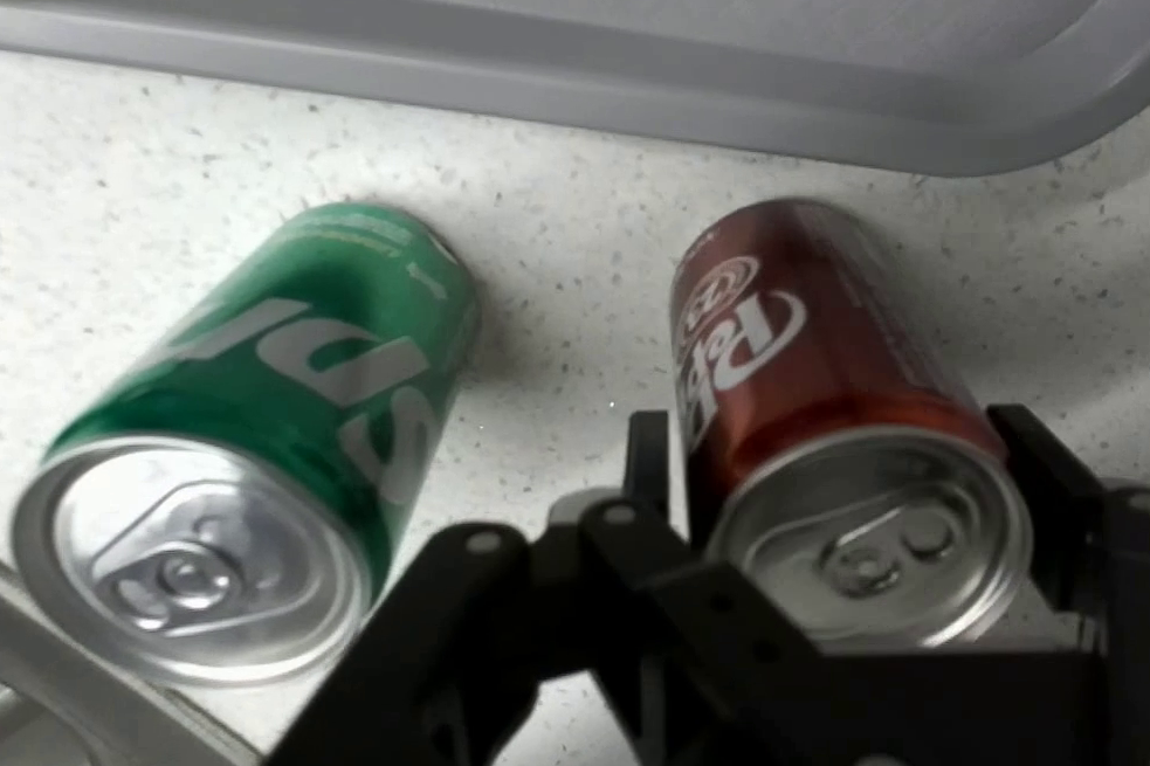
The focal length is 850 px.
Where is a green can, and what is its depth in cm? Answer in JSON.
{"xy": [275, 374], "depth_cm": 13.9}
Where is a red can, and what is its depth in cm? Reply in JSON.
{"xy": [821, 361], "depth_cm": 14.4}
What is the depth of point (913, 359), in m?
0.145
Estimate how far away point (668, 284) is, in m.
0.227
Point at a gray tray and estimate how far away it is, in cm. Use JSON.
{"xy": [638, 82], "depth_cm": 18.7}
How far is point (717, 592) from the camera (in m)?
0.095
